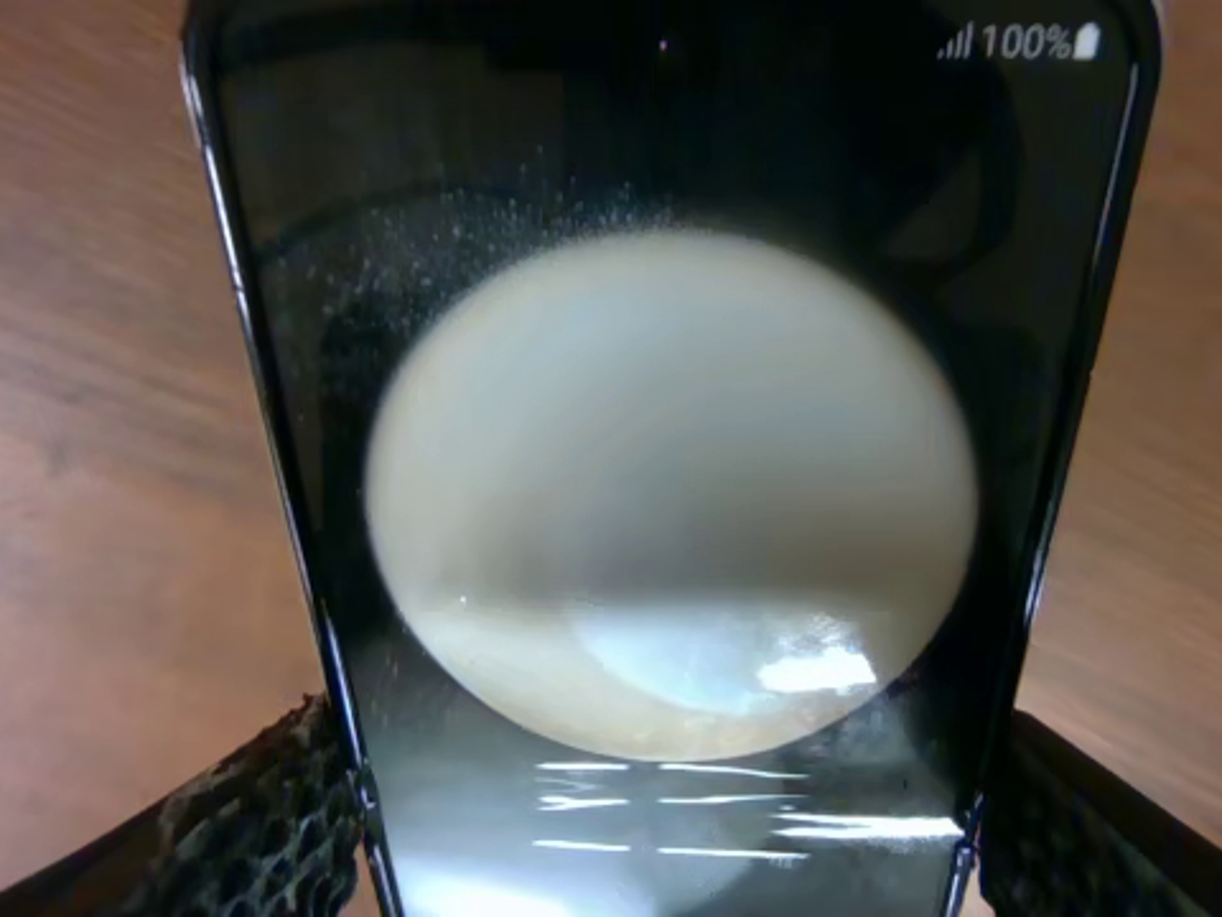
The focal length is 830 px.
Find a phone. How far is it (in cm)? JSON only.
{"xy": [449, 138], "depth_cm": 6.5}
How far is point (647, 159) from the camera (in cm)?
6.5
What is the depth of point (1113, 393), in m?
0.228
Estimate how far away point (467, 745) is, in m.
0.090
